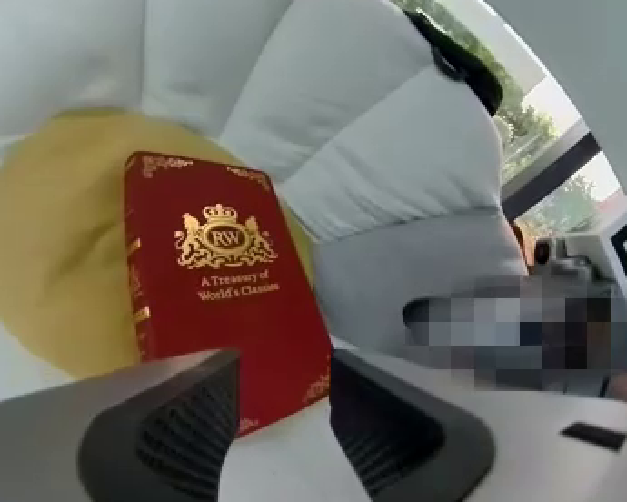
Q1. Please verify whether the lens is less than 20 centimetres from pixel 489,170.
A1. nope

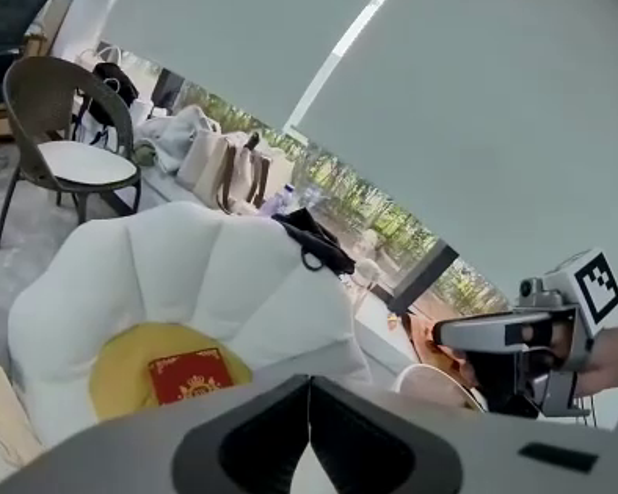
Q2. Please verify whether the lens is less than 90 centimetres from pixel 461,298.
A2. nope

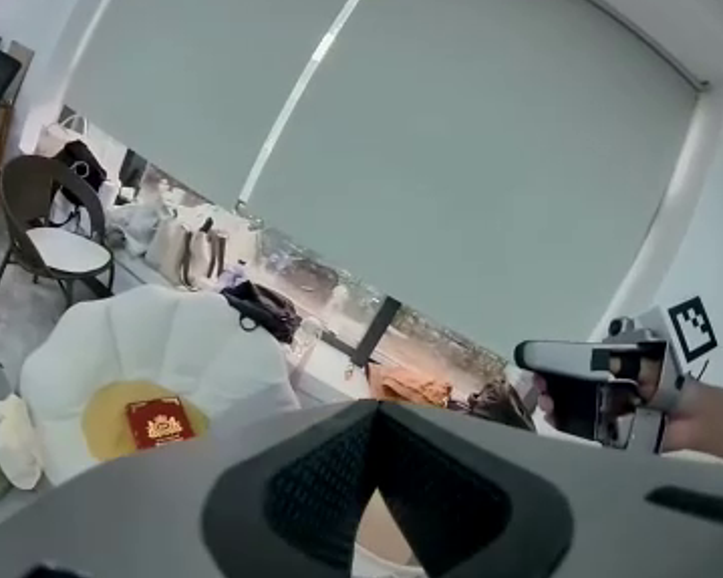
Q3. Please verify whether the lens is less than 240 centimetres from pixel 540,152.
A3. yep

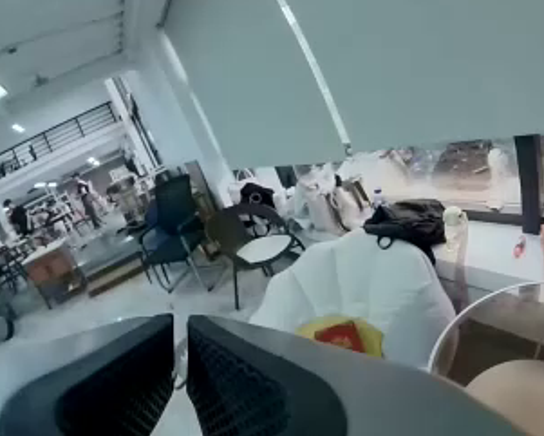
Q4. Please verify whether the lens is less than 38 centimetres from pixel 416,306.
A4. nope

